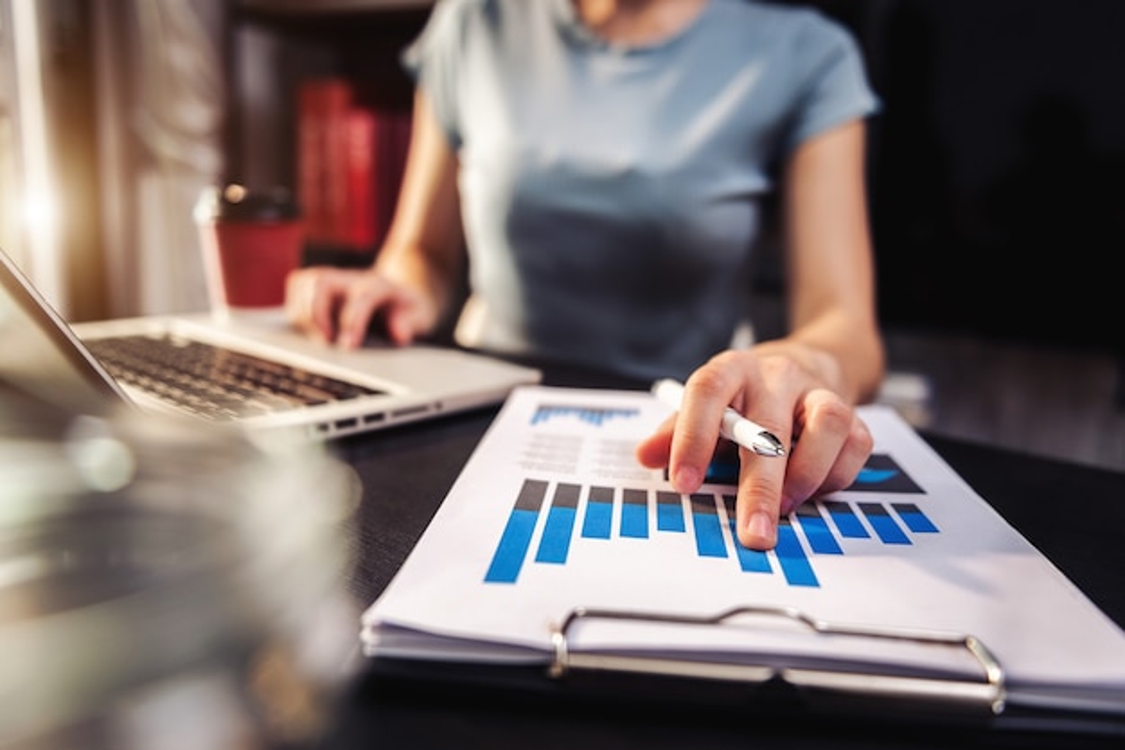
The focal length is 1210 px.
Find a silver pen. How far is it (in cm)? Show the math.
Pixel: (728, 425)
Endpoints: (653, 383), (784, 454)
Size in the image = √((784 − 653)² + (454 − 383)²) = 149 px
True size ≈ 8.3 cm
Depth = focal length × true size ÷ size in the image = 1210 × 8.3 ÷ 149 = 67.4 cm
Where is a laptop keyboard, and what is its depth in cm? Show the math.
Pixel: (216, 378)
Endpoints: (90, 349), (378, 392)
Size in the image = √((378 − 90)² + (392 − 349)²) = 291 px
True size ≈ 21.3 cm
Depth = focal length × true size ÷ size in the image = 1210 × 21.3 ÷ 291 = 88.6 cm
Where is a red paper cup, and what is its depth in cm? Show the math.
Pixel: (248, 245)
Endpoints: (245, 187), (248, 310)
Size in the image = √((248 − 245)² + (310 − 187)²) = 123 px
True size ≈ 11.1 cm
Depth = focal length × true size ÷ size in the image = 1210 × 11.1 ÷ 123 = 109.2 cm
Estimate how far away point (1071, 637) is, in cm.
55.3
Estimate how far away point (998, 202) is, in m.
1.61
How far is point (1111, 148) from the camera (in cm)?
152.8
